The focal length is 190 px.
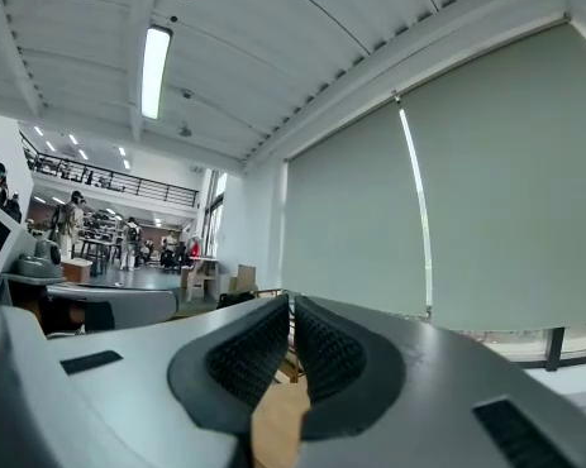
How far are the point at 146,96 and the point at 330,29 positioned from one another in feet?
6.328

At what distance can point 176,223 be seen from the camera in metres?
4.947

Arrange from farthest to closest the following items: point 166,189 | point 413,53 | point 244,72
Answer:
point 166,189
point 244,72
point 413,53

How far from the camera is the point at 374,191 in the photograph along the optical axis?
5.329 ft

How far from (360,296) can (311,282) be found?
24.55 inches

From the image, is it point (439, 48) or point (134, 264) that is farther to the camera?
point (134, 264)

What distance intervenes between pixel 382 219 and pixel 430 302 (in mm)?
751

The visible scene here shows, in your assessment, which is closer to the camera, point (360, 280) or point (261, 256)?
point (360, 280)

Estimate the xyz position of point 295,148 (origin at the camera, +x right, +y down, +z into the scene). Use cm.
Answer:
(3.7, -117.7, 246.5)

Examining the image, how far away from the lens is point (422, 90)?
1.210 m

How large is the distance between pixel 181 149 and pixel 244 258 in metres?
2.188

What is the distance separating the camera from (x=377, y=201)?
1.591 meters

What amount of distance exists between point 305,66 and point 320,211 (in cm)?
159.1

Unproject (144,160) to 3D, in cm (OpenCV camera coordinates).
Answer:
(-411.8, -190.5, 421.8)

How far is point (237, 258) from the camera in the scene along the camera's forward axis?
11.095ft

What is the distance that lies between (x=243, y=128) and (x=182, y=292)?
336.7cm

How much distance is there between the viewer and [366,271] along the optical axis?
1.628 meters

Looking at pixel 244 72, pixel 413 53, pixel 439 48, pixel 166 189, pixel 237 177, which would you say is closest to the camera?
pixel 439 48

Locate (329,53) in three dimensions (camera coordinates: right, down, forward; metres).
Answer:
(0.362, -1.702, 1.322)

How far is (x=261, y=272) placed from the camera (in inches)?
105.01

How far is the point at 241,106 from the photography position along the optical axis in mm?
2077

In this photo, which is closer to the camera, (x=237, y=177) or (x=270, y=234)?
(x=270, y=234)

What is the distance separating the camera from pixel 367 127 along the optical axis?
1.694 m
